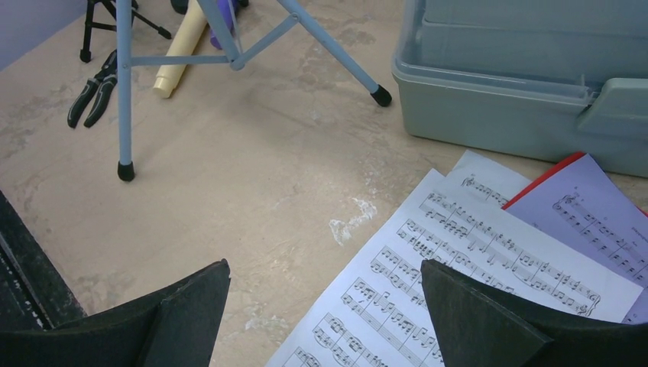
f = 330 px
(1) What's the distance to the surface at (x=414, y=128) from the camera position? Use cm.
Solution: Roughly 38.7 cm from the viewpoint.
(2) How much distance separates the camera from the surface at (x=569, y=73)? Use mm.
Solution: The camera is 258 mm from the surface at (x=569, y=73).
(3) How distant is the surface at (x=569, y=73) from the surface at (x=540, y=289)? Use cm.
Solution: That's roughly 18.9 cm.
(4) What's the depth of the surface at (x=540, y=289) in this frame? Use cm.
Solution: 30.2 cm or so.
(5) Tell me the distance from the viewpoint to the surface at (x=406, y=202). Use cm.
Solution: The surface at (x=406, y=202) sits about 36.6 cm away.
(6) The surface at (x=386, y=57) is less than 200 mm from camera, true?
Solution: no
